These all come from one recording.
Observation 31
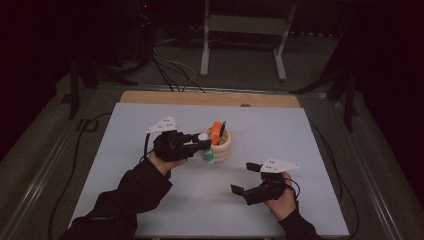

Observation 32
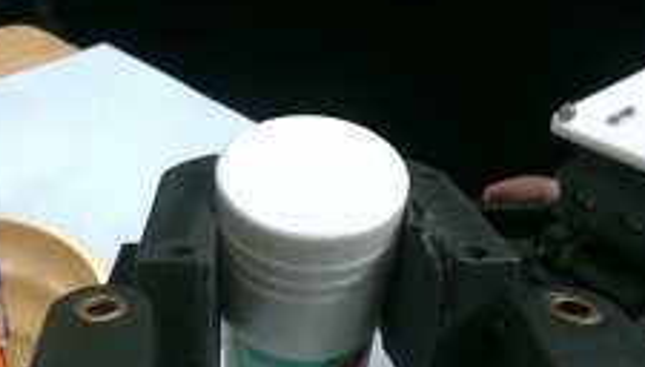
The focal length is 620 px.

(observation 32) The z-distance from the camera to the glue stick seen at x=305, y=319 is 4 inches.
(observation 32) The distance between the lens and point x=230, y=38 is 47 inches.
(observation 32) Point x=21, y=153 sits 16 inches from the camera.
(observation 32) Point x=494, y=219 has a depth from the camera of 11 inches.
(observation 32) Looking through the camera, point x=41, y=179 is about 16 inches away.
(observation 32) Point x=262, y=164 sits 4 inches from the camera.
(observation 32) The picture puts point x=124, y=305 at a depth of 3 inches.
